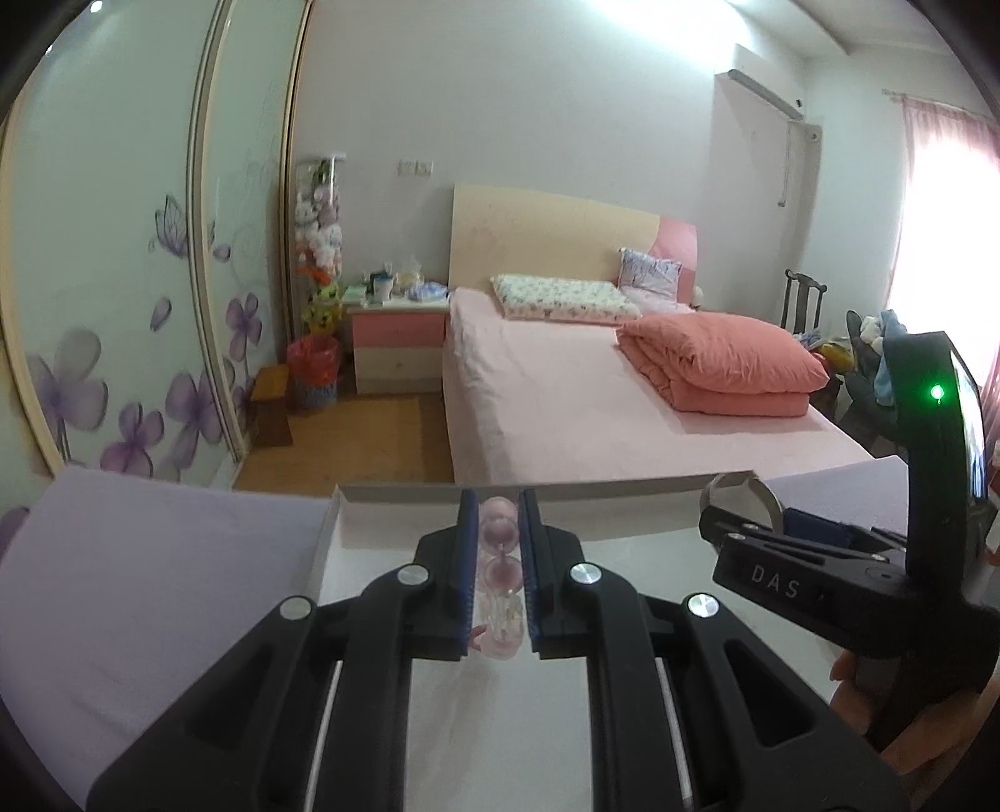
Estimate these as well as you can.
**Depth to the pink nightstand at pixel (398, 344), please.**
68.4 inches.

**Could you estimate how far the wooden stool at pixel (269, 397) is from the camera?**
52.5 inches.

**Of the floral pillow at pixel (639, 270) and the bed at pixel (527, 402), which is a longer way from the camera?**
The floral pillow.

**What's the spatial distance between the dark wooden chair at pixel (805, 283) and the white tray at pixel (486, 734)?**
110.4 inches.

